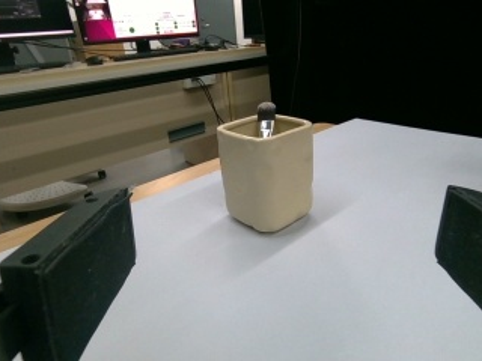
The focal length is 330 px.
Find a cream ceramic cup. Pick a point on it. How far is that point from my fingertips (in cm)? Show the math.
Where the fingertips would meet: pixel (276, 202), depth ≈ 11.4 cm
Cream ceramic cup: pixel (265, 163), depth ≈ 30.7 cm
Forward = object depth - fingertip depth = 30.7 - 11.4 = 19.3 cm
Right of the fingertips ≈ 0.6 cm
Down from the fingertips ≈ -2.4 cm
Straight-line distance = √(forward² + right² + down²) = √(19.3² + 0.6² + (-2.4)²) = 19.5 cm
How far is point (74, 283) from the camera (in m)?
0.065
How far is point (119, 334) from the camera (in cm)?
24.3
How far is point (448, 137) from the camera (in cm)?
57.3
